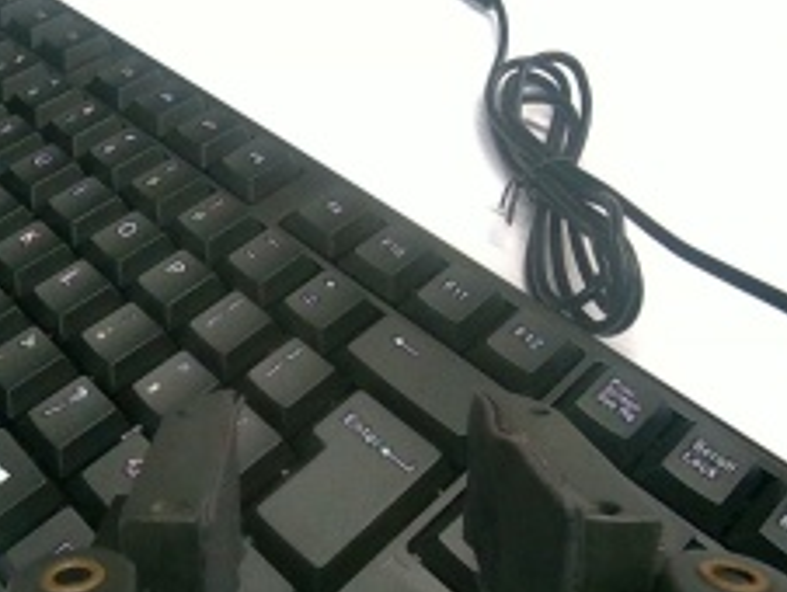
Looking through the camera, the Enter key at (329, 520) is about 14 centimeters away.
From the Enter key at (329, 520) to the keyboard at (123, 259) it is 8 centimeters.
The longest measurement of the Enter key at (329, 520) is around 3 centimeters.
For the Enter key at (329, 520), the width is 2 centimeters.
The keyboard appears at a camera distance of 17 centimeters.
